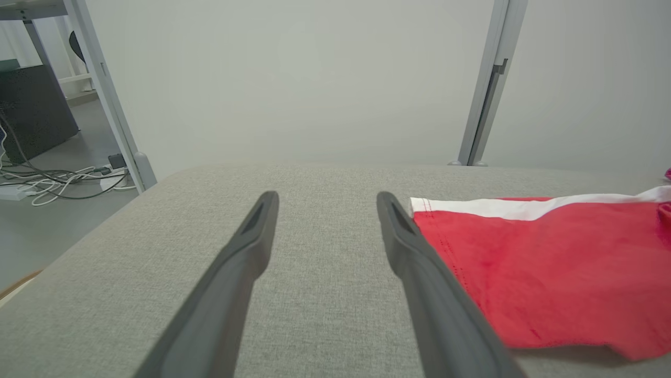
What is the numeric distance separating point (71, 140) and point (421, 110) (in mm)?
2193

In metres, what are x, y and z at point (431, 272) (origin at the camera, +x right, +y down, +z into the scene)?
(0.026, 0.024, 0.068)

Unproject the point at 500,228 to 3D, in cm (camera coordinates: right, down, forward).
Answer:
(15.3, 4.3, 23.3)

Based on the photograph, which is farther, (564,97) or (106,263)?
(564,97)

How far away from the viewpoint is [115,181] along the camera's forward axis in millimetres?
1158

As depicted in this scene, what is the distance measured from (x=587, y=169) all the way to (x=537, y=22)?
1.438 ft

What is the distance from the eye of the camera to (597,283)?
169mm

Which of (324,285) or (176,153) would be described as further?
(176,153)

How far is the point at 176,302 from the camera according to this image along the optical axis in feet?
0.681

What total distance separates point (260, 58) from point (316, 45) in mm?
149

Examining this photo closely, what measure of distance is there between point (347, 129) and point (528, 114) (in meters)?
0.467

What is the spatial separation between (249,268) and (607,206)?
0.341 metres

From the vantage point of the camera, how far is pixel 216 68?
67.6 cm

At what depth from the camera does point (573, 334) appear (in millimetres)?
147

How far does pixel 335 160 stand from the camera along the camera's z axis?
77.1 centimetres

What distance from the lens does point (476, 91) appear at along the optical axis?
0.630 metres

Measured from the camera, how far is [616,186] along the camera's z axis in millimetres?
344

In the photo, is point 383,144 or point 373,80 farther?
point 383,144

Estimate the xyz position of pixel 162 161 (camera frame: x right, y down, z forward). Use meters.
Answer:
(-0.578, -0.067, 0.856)

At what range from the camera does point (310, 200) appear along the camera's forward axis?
33.4 centimetres

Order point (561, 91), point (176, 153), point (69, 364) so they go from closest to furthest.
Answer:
1. point (69, 364)
2. point (561, 91)
3. point (176, 153)

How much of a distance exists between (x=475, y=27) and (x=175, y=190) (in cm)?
68.4

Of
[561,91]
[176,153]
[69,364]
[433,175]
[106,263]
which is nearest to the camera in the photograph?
[69,364]
